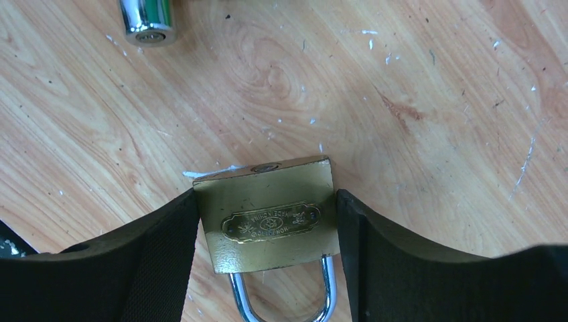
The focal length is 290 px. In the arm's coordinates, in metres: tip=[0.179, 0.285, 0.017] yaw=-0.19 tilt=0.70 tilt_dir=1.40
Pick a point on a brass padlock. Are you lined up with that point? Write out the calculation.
Brass padlock: at (271, 215)
Going straight down, the gripper lands at: (269, 197)
Error right in the picture ≈ 0.001 m
Error up in the picture ≈ -0.006 m
Picture right, in the arm's axes = (cos(yaw), sin(yaw)) = (cos(-0.19), sin(-0.19)) = (0.982, -0.189)
Picture up, in the arm's axes = (-sin(yaw), cos(yaw)) = (0.189, 0.982)
Move = error right × picture right + error up × picture up = 0.001 × (0.982, -0.189) + (-0.006) × (0.189, 0.982) = (0.000, -0.006) m
Target = tip + move = (0.179, 0.285) + (0.000, -0.006) = (0.179, 0.279) m
Distance to move = √(0.000² + (-0.006)²) = 0.006 m
Lined up (within 0.02 m)? 0.006 < 0.02, so yes
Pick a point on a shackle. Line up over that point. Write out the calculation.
Shackle: at (238, 302)
Going straight down, the gripper lands at: (269, 197)
Error right in the picture ≈ -0.017 m
Error up in the picture ≈ -0.060 m
Picture right, in the arm's axes = (cos(yaw), sin(yaw)) = (cos(-0.19), sin(-0.19)) = (0.982, -0.189)
Picture up, in the arm's axes = (-sin(yaw), cos(yaw)) = (0.189, 0.982)
Move = error right × picture right + error up × picture up = -0.017 × (0.982, -0.189) + (-0.060) × (0.189, 0.982) = (-0.028, -0.056) m
Target = tip + move = (0.179, 0.285) + (-0.028, -0.056) = (0.151, 0.229) m
Distance to move = √((-0.028)² + (-0.056)²) = 0.063 m
Already lined up (within 0.02 m)? 0.063 ≥ 0.02, so no
